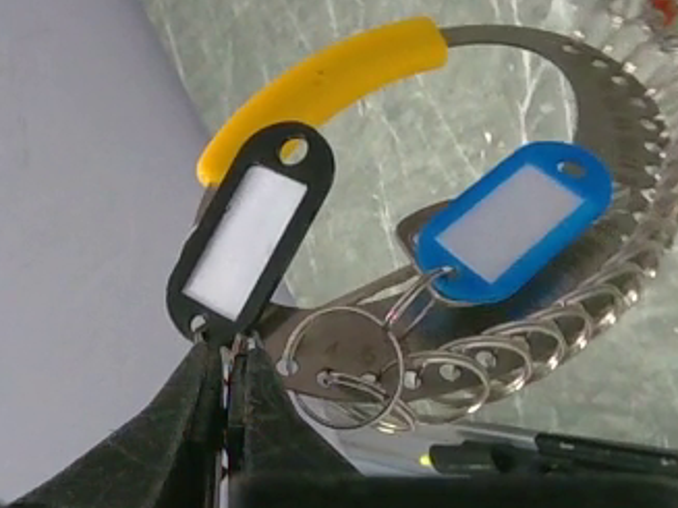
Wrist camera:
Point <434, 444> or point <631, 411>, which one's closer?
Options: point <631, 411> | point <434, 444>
point <631, 411>
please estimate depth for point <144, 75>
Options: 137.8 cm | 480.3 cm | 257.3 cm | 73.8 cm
73.8 cm
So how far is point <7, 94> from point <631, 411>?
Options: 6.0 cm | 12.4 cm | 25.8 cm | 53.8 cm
53.8 cm
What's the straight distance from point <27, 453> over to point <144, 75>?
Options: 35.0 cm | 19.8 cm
35.0 cm
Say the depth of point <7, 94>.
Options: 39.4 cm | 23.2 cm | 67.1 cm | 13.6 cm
67.1 cm
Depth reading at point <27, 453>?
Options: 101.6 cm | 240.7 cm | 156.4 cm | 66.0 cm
66.0 cm
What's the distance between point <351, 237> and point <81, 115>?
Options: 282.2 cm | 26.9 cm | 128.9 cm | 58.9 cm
26.9 cm
